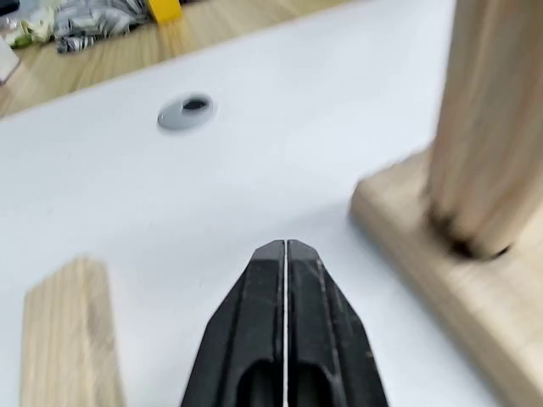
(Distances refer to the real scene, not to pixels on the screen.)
[INFO] range the spot at (x=433, y=262) to the spot at (x=515, y=365): 45 mm.
[INFO] range the spot at (x=304, y=253) to the spot at (x=109, y=17): 605 mm.
[INFO] range the spot at (x=55, y=274) to the spot at (x=444, y=287): 204 mm.
[INFO] the spot at (x=304, y=253) range from camera: 78 mm.
[INFO] depth reading for the spot at (x=433, y=262): 112 mm.
[INFO] distance from camera to the spot at (x=55, y=274): 149 mm.
